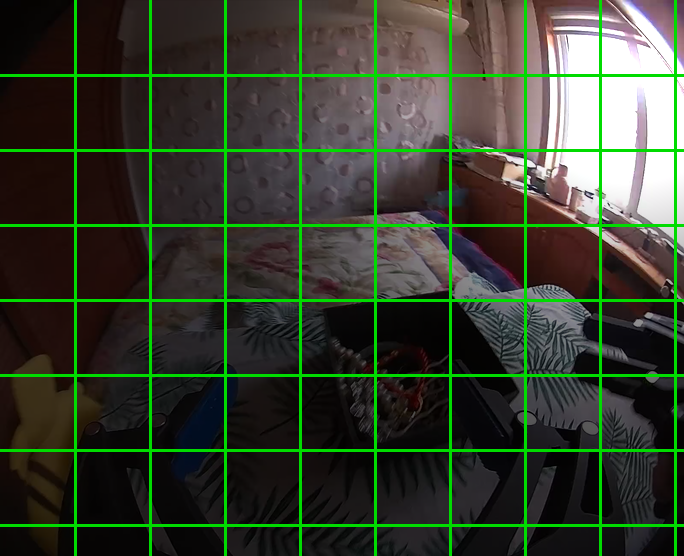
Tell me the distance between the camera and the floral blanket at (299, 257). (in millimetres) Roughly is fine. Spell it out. One thousand twenty-two millimetres.
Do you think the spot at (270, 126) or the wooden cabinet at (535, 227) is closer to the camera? The wooden cabinet at (535, 227).
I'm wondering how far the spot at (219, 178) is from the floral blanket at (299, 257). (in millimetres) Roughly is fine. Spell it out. One thousand two hundred four millimetres.
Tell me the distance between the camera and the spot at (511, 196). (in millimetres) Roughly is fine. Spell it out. One thousand two hundred ninety millimetres.
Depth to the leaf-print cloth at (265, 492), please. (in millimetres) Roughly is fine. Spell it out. One hundred forty-eight millimetres.
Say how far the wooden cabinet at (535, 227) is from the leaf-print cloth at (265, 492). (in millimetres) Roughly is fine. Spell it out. One thousand six hundred sixteen millimetres.
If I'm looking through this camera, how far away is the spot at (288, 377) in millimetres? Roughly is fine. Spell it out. Two hundred forty-one millimetres.
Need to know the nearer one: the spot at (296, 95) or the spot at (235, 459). The spot at (235, 459).
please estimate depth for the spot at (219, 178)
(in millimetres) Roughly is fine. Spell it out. One thousand six hundred seventy millimetres.
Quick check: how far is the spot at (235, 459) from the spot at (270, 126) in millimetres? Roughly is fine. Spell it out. One thousand nine hundred forty-one millimetres.
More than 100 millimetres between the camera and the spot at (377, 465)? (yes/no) Yes.
